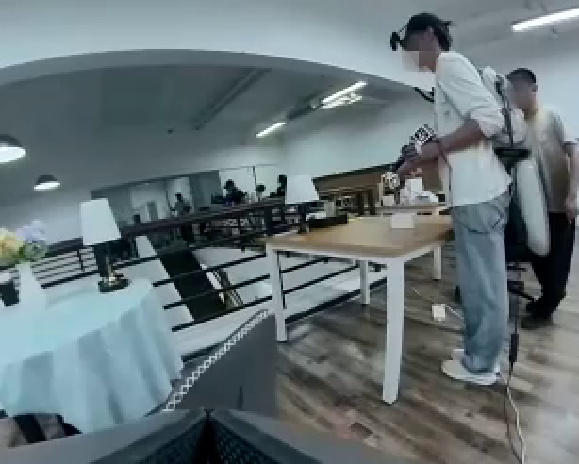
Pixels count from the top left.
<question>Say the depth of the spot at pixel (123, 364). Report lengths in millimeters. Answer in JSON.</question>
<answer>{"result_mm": 672}</answer>
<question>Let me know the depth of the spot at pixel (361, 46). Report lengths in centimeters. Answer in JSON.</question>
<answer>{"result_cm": 296.8}</answer>
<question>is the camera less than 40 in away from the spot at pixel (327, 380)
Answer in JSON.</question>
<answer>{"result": false}</answer>
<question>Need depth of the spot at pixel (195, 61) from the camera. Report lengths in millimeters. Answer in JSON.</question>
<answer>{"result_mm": 1960}</answer>
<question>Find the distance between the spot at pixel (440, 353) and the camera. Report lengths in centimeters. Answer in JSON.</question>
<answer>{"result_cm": 160.5}</answer>
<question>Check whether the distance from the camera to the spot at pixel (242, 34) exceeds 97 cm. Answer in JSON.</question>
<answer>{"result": true}</answer>
